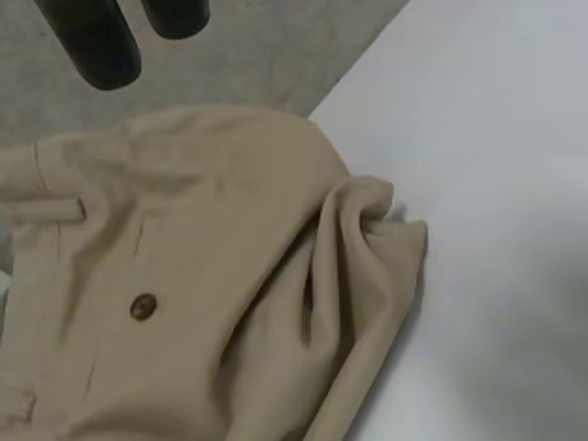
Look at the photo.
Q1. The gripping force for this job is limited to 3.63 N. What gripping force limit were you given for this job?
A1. The gripping force limit is 3.63 N.

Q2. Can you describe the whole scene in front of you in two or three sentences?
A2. A rumpled piece of tan clothing lies partly on a smooth white surface, with its fabric bunched into folds on one side. A grey floor shows beyond the edge of the surface, and two dark, rounded fingertips reach in from the top of the view.

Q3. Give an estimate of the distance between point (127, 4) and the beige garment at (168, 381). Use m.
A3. 0.439

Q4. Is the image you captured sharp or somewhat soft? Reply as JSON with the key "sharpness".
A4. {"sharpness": "somewhat soft"}

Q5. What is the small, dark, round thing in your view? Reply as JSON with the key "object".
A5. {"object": "button"}

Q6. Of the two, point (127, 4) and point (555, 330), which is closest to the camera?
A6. point (555, 330)

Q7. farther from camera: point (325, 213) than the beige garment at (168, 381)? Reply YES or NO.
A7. YES

